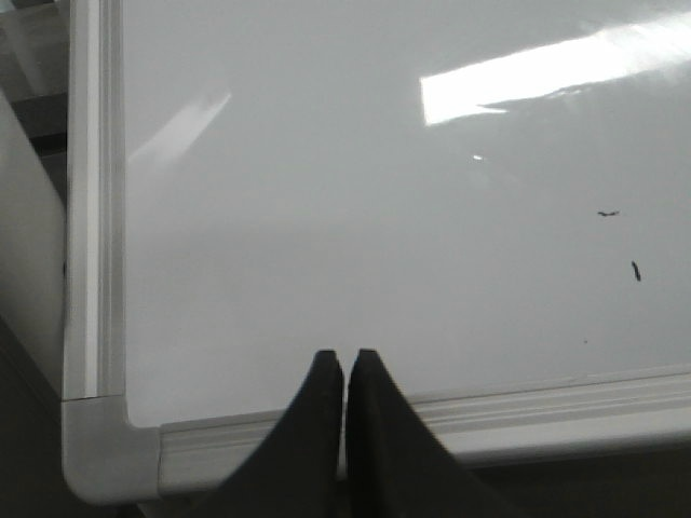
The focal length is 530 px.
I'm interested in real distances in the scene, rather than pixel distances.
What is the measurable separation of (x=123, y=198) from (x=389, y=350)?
10.3 centimetres

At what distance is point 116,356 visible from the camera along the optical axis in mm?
166

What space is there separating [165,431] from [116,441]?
0.56 inches

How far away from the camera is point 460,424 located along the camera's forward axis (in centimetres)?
15.3

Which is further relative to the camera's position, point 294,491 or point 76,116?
point 76,116

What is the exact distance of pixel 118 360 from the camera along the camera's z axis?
0.544ft

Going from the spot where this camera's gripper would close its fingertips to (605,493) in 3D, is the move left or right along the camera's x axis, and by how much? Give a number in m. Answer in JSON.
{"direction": "right", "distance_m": 0.075}

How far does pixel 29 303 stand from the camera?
0.526ft

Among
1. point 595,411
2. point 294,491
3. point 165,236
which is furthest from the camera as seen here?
point 165,236

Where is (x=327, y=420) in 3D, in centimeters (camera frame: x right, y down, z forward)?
(-0.3, 2.9, 8.3)

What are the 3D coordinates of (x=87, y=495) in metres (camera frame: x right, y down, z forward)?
(-0.072, 0.073, 0.151)

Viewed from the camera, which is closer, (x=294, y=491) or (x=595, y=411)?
(x=294, y=491)

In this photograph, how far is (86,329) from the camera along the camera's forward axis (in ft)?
0.54

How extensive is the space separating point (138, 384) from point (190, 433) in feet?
0.07

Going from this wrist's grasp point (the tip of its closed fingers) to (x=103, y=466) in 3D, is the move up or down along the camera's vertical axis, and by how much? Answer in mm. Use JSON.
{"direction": "down", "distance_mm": 33}

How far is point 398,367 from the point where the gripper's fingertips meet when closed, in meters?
0.04

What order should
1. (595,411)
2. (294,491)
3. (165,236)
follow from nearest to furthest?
(294,491) < (595,411) < (165,236)

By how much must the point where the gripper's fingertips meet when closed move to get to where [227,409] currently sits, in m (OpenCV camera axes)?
(-0.036, 0.019, 0.045)

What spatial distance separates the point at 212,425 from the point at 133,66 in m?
0.13

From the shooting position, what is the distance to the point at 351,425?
97 mm

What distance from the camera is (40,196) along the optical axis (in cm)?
16.8

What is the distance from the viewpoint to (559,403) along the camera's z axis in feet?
0.50

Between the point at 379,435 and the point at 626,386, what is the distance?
0.10 metres

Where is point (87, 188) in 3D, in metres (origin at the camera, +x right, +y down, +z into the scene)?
(-0.086, -0.016, 0.178)

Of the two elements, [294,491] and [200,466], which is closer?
[294,491]

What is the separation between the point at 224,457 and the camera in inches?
6.15

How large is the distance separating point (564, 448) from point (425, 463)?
93 millimetres
